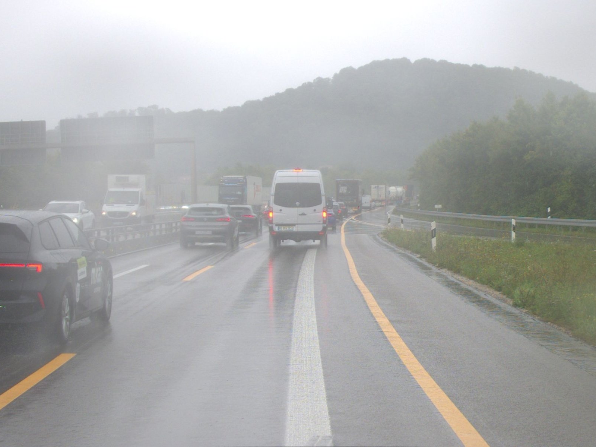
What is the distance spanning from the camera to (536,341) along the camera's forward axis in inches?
550

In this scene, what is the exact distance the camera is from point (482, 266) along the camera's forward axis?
27.5 meters

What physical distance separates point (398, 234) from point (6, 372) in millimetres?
44194

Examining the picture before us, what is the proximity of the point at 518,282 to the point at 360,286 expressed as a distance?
9.29 ft

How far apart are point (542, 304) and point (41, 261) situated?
9.25m

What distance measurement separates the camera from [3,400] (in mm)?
9904

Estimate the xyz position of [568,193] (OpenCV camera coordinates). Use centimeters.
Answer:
(1599, -179, 7526)

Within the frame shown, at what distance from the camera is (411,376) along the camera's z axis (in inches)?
463

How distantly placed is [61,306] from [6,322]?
555 millimetres

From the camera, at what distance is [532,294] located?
19617 millimetres

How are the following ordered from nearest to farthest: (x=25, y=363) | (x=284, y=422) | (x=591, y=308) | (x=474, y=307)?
(x=284, y=422)
(x=25, y=363)
(x=591, y=308)
(x=474, y=307)

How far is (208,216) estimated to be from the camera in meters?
42.2

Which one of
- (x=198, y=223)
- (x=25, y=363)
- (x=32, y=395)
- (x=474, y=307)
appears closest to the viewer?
(x=32, y=395)

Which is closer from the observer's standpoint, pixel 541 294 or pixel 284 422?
pixel 284 422

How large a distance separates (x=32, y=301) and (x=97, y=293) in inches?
24.6

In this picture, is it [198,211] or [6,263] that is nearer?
[6,263]

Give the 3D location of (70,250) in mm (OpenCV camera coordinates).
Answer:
(-2241, 264, 12637)

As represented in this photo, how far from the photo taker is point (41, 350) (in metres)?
12.3

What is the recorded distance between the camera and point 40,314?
12.2m

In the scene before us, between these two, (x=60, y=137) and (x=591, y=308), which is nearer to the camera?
(x=60, y=137)

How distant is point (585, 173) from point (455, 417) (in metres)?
65.8

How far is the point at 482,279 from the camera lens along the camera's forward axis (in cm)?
2584

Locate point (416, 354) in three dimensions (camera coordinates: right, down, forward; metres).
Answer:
(1.21, 1.32, 13.02)
